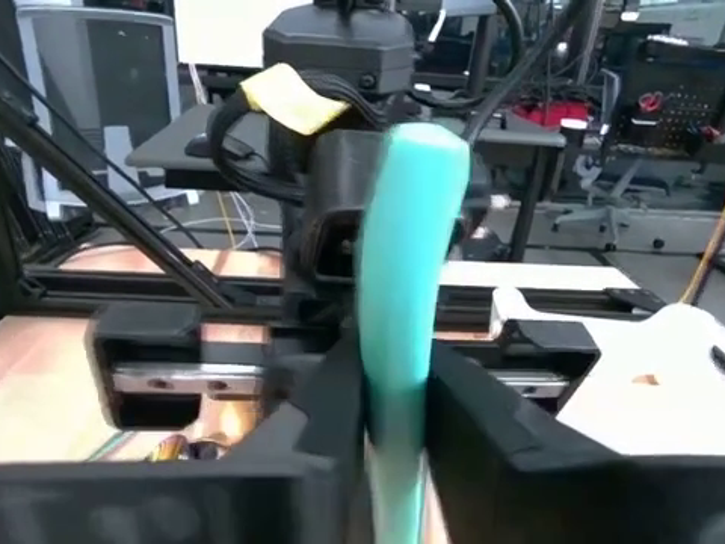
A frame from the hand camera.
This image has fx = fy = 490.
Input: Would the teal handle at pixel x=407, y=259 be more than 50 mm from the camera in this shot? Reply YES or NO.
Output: YES
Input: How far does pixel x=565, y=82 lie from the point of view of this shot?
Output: 2404 mm
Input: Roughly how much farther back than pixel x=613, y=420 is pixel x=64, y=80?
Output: 1143 mm
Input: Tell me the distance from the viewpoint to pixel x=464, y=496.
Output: 76 mm
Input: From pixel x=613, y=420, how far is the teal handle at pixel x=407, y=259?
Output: 351 mm
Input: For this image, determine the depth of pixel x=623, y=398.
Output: 351 mm
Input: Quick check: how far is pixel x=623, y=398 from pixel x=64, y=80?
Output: 1750 mm
